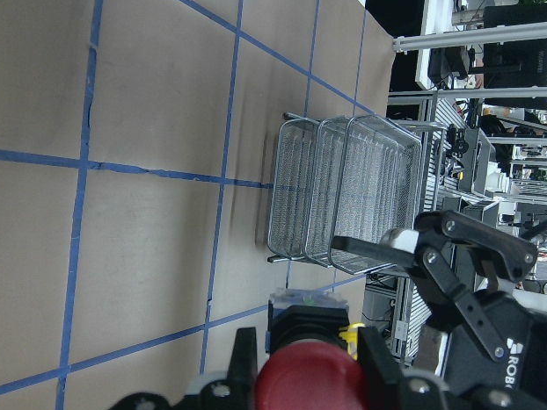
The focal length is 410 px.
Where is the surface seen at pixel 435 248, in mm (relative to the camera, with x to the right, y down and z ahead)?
(85, 23, 214)

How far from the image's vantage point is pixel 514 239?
8.42 inches

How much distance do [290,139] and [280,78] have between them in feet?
0.373

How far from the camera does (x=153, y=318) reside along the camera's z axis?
1.878ft

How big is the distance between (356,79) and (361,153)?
270mm

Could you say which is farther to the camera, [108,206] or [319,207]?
[319,207]

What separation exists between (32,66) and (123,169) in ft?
0.486

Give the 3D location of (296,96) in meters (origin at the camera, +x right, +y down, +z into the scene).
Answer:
(0.046, -0.217, 0.811)

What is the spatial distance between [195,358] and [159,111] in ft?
1.273

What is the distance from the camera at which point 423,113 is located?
5.822ft

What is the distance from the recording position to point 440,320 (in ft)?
0.709

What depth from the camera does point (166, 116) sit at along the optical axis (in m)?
0.550

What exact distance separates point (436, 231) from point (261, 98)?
550 mm

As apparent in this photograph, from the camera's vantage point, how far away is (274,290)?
2.711ft

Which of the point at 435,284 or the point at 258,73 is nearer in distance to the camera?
the point at 435,284

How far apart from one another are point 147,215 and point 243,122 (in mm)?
238

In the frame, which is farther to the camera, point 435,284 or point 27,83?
point 27,83

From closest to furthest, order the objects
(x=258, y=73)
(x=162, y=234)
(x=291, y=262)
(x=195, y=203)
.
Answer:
(x=162, y=234)
(x=195, y=203)
(x=258, y=73)
(x=291, y=262)

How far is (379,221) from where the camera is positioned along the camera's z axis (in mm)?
961

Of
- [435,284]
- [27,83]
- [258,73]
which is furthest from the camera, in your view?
[258,73]

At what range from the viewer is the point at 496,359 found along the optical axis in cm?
20.0

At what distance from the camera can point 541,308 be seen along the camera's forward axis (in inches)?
8.35

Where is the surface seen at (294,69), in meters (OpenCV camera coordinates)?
(0.040, -0.263, 0.791)
